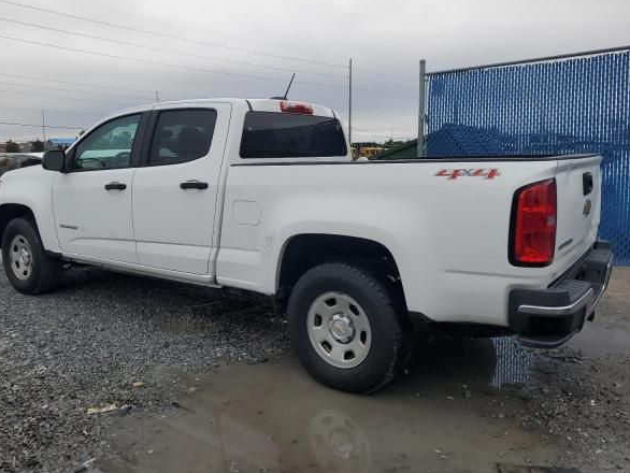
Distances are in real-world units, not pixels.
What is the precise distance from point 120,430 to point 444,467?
5.99 ft

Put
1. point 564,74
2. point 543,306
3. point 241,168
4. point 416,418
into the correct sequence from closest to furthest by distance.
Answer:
point 543,306, point 416,418, point 241,168, point 564,74

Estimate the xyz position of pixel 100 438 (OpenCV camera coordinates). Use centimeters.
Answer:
(-120, 113, 327)

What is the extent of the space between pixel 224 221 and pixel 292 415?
4.91 ft

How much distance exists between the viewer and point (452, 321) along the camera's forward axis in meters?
3.31

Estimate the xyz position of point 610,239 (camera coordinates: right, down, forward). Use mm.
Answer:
(3670, 33, 7202)

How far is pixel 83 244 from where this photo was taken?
5525 millimetres

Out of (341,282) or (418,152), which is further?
(418,152)

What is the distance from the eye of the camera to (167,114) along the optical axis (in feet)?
16.1

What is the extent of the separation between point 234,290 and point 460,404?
5.94ft

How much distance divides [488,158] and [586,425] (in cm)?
169

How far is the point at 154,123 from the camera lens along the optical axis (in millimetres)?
4961

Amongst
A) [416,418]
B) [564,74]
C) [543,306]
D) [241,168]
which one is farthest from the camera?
[564,74]

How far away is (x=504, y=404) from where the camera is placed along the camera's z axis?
373cm

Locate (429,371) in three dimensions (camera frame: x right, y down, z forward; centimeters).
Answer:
(84, 99, 428)

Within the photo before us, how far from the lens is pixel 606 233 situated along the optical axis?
23.6 ft

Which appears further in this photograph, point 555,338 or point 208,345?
point 208,345

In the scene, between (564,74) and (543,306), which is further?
(564,74)

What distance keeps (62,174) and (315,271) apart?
10.5 feet

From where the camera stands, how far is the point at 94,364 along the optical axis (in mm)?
4287

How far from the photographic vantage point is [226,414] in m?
3.58

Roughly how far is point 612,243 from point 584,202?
4055mm

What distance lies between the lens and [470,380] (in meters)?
4.13
